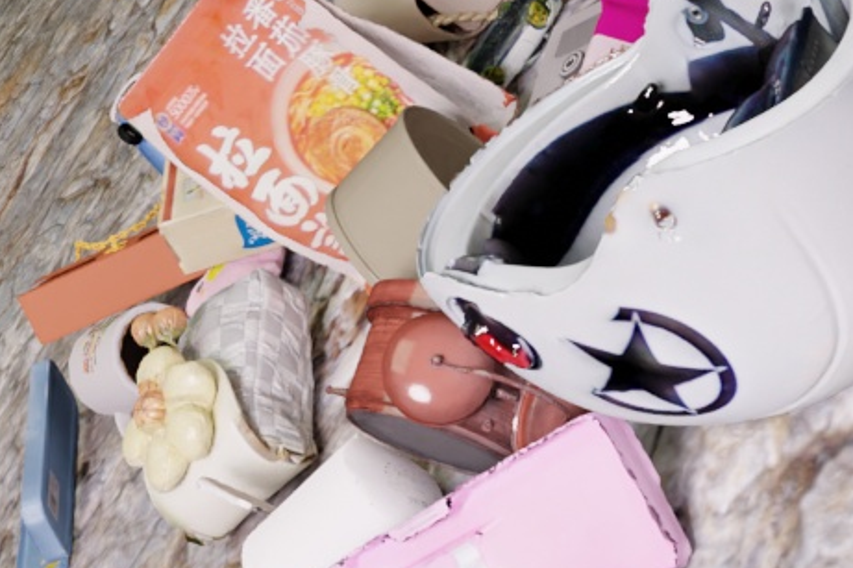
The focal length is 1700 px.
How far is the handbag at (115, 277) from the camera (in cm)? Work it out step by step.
Endpoints: (29, 324), (171, 248)
True size ≈ 13.3 cm
Size in the image = √((171 - 29)² + (324 - 248)²) = 161 px
Depth = focal length × true size / size in the image = 1700 × 13.3 / 161 = 140.4 cm
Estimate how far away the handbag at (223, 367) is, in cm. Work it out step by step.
Endpoints: (139, 477), (308, 308)
True size ≈ 15.9 cm
Size in the image = √((308 - 139)² + (477 - 308)²) = 239 px
Depth = focal length × true size / size in the image = 1700 × 15.9 / 239 = 113.1 cm
